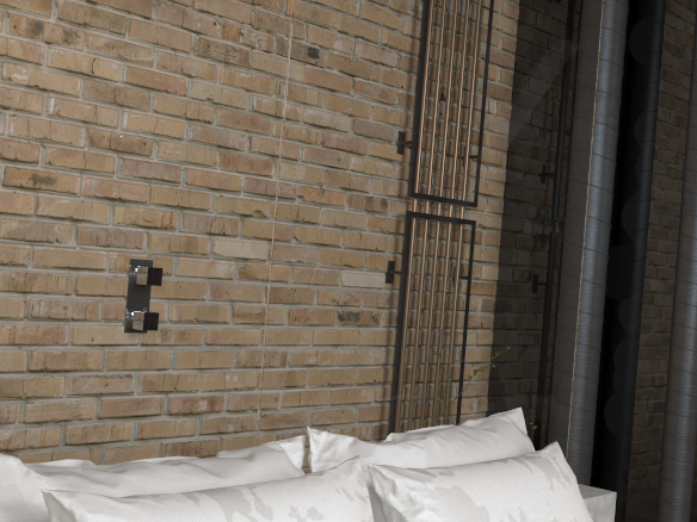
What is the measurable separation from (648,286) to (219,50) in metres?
2.57

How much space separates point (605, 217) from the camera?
14.5ft

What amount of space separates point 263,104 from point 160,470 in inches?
37.4

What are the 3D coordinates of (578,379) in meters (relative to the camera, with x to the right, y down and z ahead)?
(0.97, 0.50, 4.39)

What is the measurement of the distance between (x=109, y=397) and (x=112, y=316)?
18 centimetres

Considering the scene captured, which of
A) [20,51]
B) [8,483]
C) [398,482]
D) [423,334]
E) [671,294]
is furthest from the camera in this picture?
[671,294]

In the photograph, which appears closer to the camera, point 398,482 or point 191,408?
point 398,482

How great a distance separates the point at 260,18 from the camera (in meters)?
2.59

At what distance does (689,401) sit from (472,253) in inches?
54.7

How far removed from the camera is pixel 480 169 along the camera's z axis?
10.6ft

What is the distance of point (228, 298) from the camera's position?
2569 mm

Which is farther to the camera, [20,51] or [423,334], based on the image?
[423,334]

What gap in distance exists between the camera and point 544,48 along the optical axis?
135 inches

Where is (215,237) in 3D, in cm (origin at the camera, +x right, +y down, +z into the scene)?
(-31, -5, 253)

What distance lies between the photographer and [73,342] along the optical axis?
229 centimetres

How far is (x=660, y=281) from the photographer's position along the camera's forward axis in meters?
4.40

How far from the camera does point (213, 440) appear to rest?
101 inches

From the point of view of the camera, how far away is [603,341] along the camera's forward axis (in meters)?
4.58

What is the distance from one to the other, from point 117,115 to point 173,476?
783mm

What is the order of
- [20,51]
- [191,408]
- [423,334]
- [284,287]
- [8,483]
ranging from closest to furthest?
[8,483]
[20,51]
[191,408]
[284,287]
[423,334]

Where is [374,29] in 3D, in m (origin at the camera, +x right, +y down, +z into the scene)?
(0.07, -0.63, 2.86)

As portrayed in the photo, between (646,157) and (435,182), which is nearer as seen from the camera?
(435,182)

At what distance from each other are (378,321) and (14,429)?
1.06 metres
